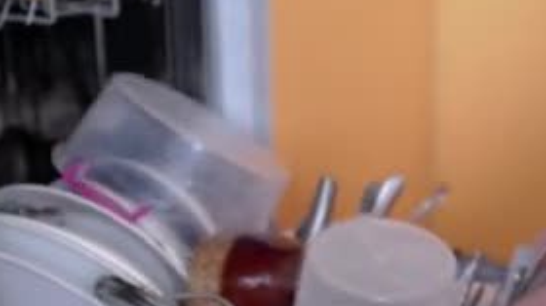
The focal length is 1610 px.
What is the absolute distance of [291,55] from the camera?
153 centimetres

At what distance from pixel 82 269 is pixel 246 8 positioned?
1.16 feet

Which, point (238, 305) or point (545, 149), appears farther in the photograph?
point (545, 149)

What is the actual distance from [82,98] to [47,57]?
0.17 ft

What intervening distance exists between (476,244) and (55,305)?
0.73 metres

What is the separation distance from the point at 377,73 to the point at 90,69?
0.37 metres

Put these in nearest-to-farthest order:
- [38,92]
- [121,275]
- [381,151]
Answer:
[121,275] → [38,92] → [381,151]

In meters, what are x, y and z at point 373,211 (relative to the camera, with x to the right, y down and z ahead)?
(0.08, 0.05, 1.29)

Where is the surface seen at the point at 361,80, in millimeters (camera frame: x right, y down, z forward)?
(91, -74, 1659)

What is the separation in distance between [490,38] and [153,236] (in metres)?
0.60

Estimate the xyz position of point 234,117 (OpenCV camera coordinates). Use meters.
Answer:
(-0.04, -0.03, 1.50)

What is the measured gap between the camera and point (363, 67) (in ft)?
5.44

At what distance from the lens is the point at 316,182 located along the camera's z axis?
1.63m

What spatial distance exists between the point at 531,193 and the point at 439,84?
157 mm

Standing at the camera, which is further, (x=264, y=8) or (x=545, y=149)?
(x=545, y=149)

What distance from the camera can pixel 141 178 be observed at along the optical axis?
136 centimetres

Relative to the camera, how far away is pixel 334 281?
111cm

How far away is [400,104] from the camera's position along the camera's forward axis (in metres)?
1.73

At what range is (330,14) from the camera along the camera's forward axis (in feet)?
5.18

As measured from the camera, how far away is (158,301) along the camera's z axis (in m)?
1.16

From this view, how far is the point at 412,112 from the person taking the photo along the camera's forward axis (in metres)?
1.76

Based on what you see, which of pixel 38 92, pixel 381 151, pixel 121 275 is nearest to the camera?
pixel 121 275
